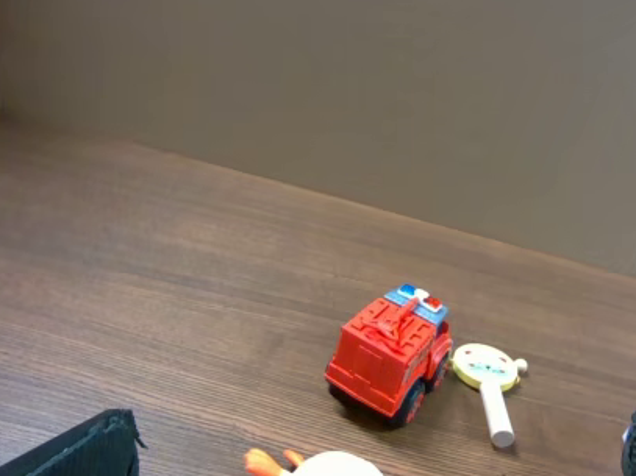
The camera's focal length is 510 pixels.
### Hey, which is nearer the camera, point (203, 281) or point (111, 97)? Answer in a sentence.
In this photo, of point (203, 281) and point (111, 97), the one closer to the camera is point (203, 281).

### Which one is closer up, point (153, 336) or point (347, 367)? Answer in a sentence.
Of point (153, 336) and point (347, 367), the lower depth value goes to point (347, 367).

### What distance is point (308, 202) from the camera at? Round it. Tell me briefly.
The picture puts point (308, 202) at a depth of 61 centimetres.

